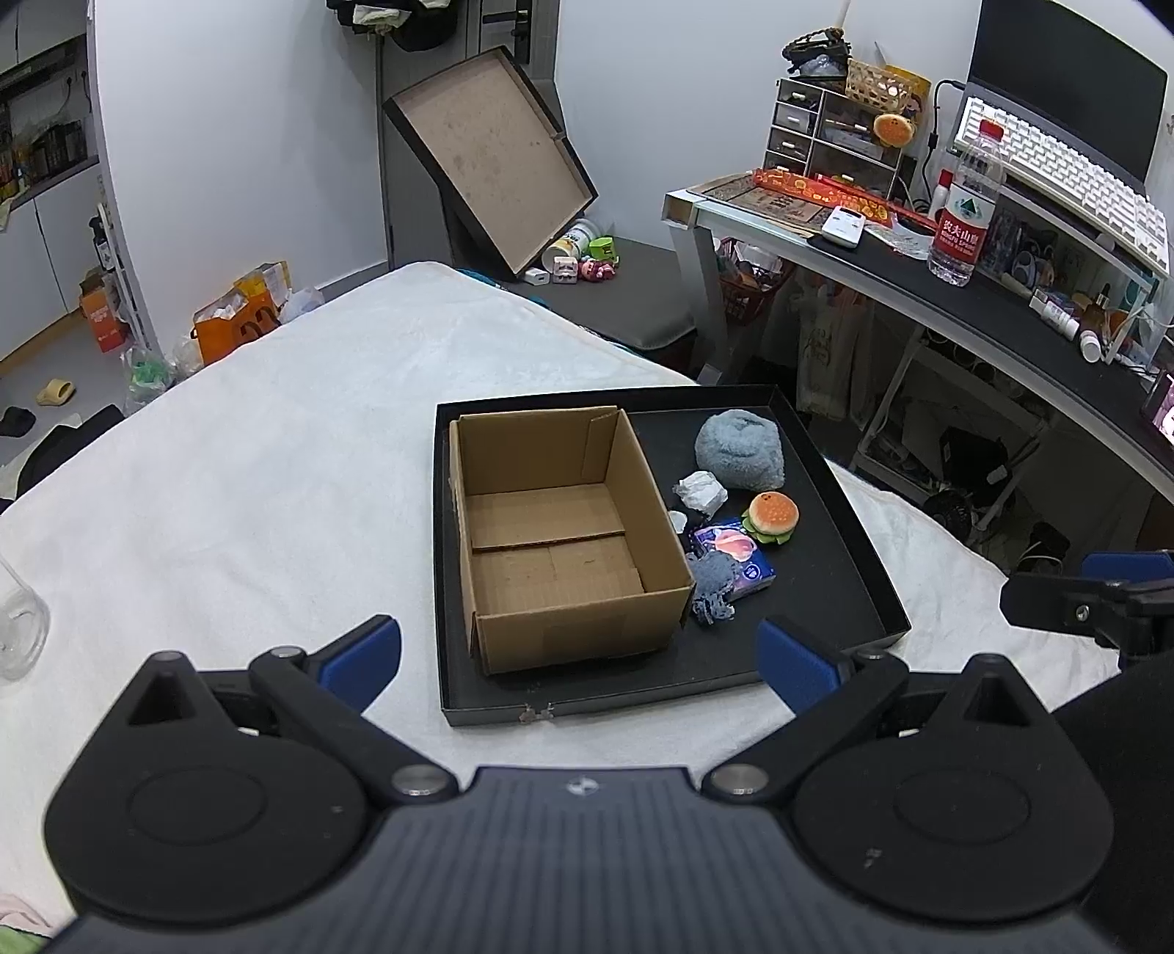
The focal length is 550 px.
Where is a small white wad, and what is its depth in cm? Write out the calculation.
Position in the image: (701, 490)
Endpoints: (686, 477), (718, 509)
Size in pixels = √((718 − 686)² + (509 − 477)²) = 45 px
Physical size ≈ 4.5 cm
Distance from the camera = focal length × physical size / size in pixels = 550 × 4.5 / 45 = 55.0 cm
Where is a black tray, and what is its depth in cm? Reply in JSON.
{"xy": [844, 514], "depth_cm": 53.0}
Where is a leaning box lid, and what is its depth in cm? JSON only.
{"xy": [492, 158], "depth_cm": 88.4}
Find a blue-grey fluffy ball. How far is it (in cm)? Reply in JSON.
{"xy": [742, 450], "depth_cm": 52.1}
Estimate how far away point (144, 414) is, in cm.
60.8
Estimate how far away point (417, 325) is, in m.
0.765
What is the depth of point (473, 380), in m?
0.678
